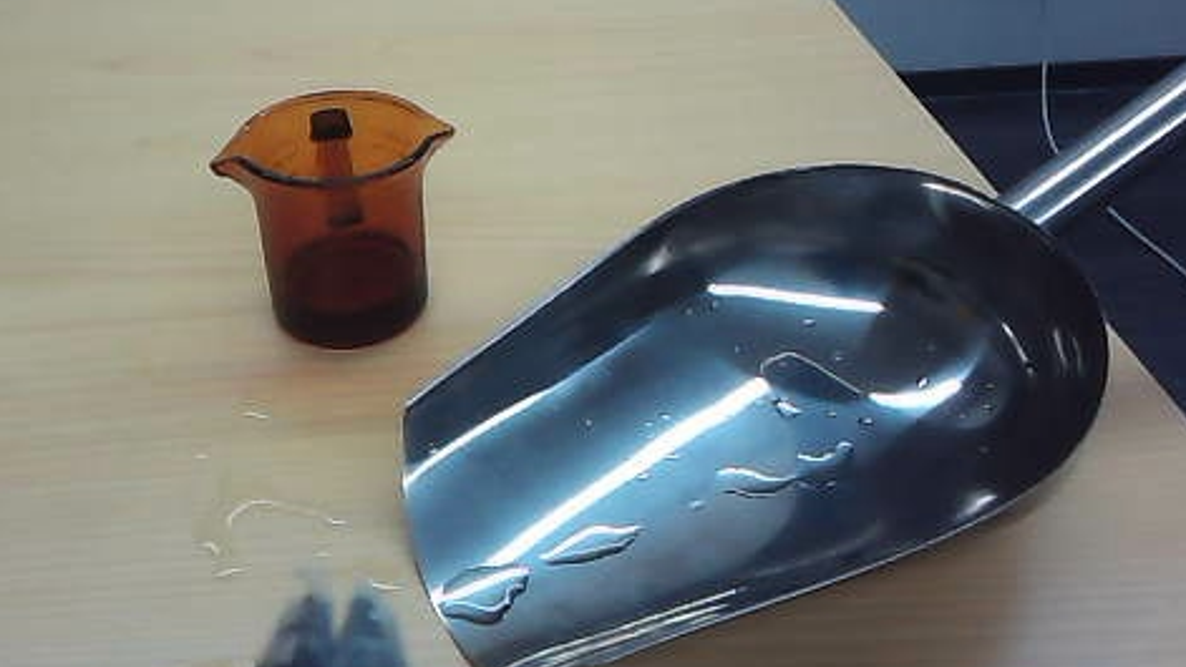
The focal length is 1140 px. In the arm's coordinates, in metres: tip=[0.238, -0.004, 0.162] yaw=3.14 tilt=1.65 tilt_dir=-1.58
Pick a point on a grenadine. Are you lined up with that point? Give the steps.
Grenadine: pixel (351, 303)
Spot straight below the gripper: below the picture
Gap right in the picture ≈ -0.029 m
Gap up in the picture ≈ 0.217 m
Picture right, in the arm's axes = (cos(yaw), sin(yaw)) = (cos(3.14), sin(3.14)) = (-1.000, 0.002)
Picture up, in the arm's axes = (-sin(yaw), cos(yaw)) = (-0.002, -1.000)
Move = gap right × picture right + gap up × picture up = -0.029 × (-1.000, 0.002) + 0.217 × (-0.002, -1.000) = (0.029, -0.217) m
Goal = tip + move = (0.238, -0.004) + (0.029, -0.217) = (0.267, -0.221) m
Distance to move = √(0.029² + (-0.217)²) = 0.219 m
Lined up (within 0.02 m)? 0.219 ≥ 0.02, so no
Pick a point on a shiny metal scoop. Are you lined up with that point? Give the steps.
Shiny metal scoop: pixel (761, 416)
Spot straight below the gripper: below the picture
Gap right in the picture ≈ 0.082 m
Gap up in the picture ≈ 0.172 m
Picture right, in the arm's axes = (cos(yaw), sin(yaw)) = (cos(3.14), sin(3.14)) = (-1.000, 0.002)
Picture up, in the arm's axes = (-sin(yaw), cos(yaw)) = (-0.002, -1.000)
Move = gap right × picture right + gap up × picture up = 0.082 × (-1.000, 0.002) + 0.172 × (-0.002, -1.000) = (-0.082, -0.172) m
Goal = tip + move = (0.238, -0.004) + (-0.082, -0.172) = (0.156, -0.176) m
Distance to move = √((-0.082)² + (-0.172)²) = 0.191 m
Lined up (within 0.02 m)? 0.191 ≥ 0.02, so no
